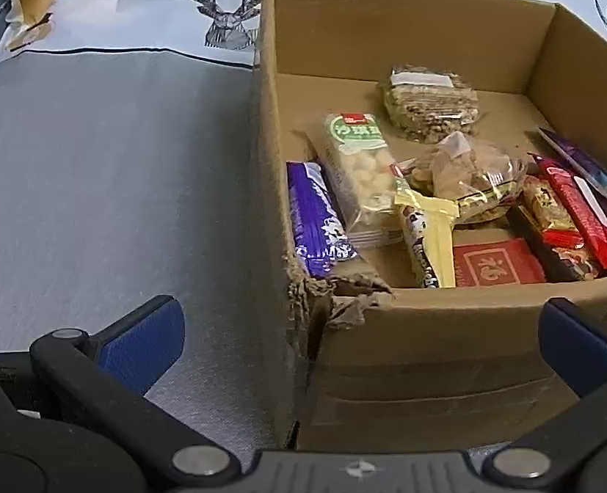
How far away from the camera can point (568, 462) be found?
0.060 m

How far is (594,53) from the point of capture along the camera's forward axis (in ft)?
1.305

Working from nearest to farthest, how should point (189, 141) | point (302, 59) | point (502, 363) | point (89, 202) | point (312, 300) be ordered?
point (312, 300), point (502, 363), point (89, 202), point (189, 141), point (302, 59)

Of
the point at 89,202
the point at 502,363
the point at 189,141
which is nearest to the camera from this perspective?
the point at 502,363

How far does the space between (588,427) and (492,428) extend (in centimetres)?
18.5

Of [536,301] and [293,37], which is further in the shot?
[293,37]

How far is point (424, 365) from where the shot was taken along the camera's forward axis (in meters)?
0.194

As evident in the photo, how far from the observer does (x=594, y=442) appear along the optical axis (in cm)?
6.2

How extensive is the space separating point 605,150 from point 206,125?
1.098 ft

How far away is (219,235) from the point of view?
362 millimetres

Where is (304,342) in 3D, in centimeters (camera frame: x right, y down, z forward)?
(0.0, 3.3, 18.3)

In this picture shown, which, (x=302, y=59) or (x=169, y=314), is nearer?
(x=169, y=314)

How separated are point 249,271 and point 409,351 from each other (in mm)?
175

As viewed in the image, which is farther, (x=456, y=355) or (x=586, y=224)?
(x=586, y=224)

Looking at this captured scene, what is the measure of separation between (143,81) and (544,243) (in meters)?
0.373

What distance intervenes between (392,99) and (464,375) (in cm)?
28.0

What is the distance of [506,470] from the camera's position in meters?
0.060

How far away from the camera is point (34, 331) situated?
28.4 centimetres

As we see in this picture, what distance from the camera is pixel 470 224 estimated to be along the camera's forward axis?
0.345m

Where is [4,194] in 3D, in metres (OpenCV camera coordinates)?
(-0.221, -0.031, 0.358)

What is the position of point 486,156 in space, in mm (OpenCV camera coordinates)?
(122, -59, 348)

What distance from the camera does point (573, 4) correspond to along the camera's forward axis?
65.9cm

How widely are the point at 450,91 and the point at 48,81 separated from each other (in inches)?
14.60
